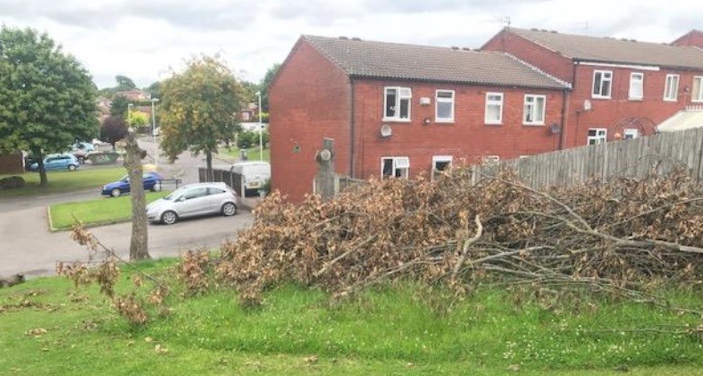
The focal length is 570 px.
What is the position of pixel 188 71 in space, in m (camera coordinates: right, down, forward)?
(-8.48, -6.02, 29.44)

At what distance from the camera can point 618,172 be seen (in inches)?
330

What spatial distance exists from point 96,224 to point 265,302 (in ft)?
53.7

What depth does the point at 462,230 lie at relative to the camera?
22.1 feet

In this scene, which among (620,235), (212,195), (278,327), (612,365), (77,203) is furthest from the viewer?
(77,203)

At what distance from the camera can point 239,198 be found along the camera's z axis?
24.8 meters

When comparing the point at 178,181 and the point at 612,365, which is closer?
the point at 612,365

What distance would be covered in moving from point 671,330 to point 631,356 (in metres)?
0.53

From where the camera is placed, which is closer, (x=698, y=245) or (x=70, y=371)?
(x=70, y=371)

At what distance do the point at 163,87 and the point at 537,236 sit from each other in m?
26.6

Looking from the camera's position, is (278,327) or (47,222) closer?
(278,327)

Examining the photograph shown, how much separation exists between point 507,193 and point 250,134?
56.4 m

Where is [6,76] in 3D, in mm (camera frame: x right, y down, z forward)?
(-18600, -6024, 30680)

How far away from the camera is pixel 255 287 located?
6.51 meters

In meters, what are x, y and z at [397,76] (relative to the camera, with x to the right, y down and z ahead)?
(1.67, -4.10, 20.80)

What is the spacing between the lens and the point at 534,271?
6424 millimetres

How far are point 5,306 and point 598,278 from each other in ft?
26.8

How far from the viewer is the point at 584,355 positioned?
4.78m

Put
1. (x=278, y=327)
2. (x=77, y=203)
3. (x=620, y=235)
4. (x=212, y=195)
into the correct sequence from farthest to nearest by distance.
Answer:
(x=77, y=203), (x=212, y=195), (x=620, y=235), (x=278, y=327)

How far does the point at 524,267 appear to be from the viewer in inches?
255

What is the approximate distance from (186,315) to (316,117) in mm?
17079

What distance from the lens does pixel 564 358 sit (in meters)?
4.78

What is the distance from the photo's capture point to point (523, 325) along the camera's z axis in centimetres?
530
